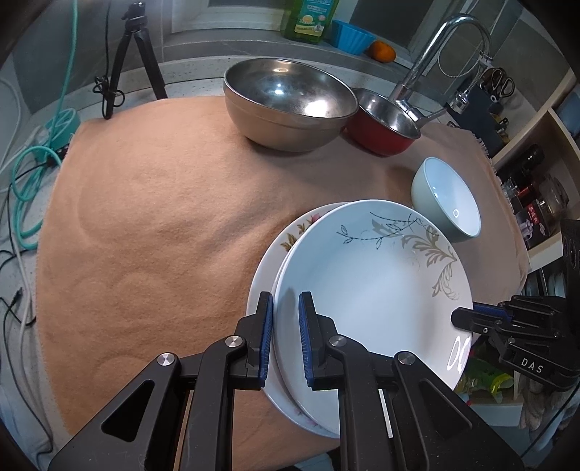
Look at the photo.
Prompt: From the viewpoint of this shot, is the spot at pixel x=273, y=395 under 7.1 in away? Answer in JSON.
Response: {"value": true}

Prompt: Answer this for the image: the spot at pixel x=373, y=137 closer to the camera than the spot at pixel x=168, y=226? Answer in JSON.
Response: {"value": false}

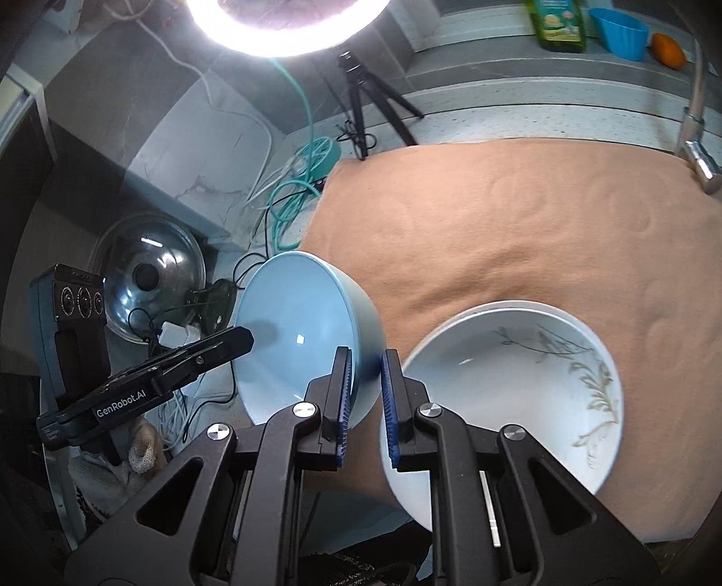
Prompt: From the viewpoint of this shot, is the spot at pixel x=412, y=127 under 30 in away? Answer in JSON.
Response: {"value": true}

Prompt: Answer this for the image: the spot at pixel x=412, y=493 closer to the camera than the spot at pixel x=367, y=426? Answer in JSON.
Response: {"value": true}

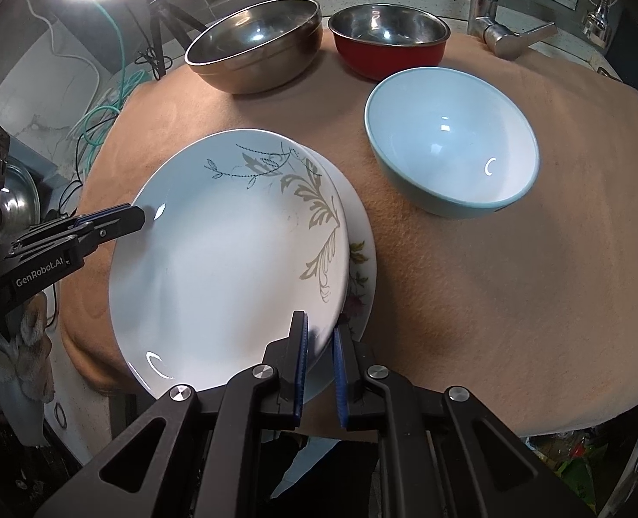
Prompt: From the viewpoint of this shot, is the spot at pixel x=223, y=236 under 3.4 in away? Answer in JSON.
Response: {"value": false}

Prompt: Answer this for the image: the spot at pixel x=465, y=221 closer to the camera than the spot at pixel x=206, y=84? Answer in JSON.
Response: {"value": true}

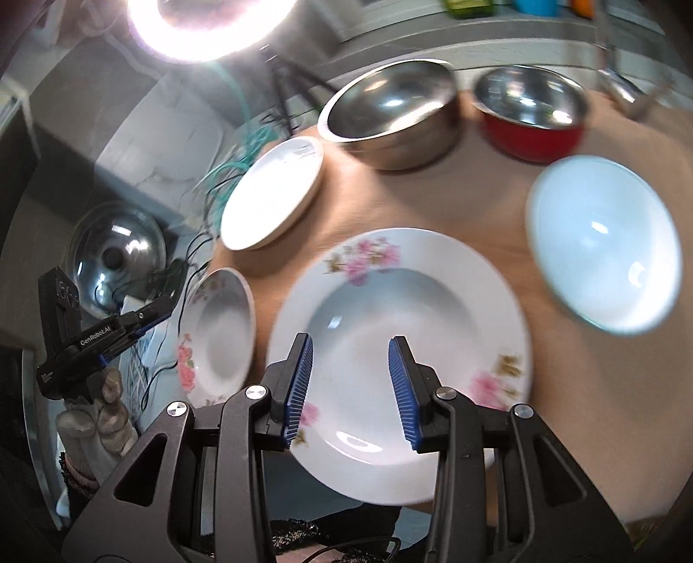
Prompt: From the viewpoint of this shot, is the spot at pixel x=323, y=467 under 3 in away? Answer in JSON.
Response: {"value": false}

Prompt: Answer this for the image: the spot at pixel x=263, y=419 closer to the camera than the spot at pixel x=252, y=342? Answer in JSON.
Response: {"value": true}

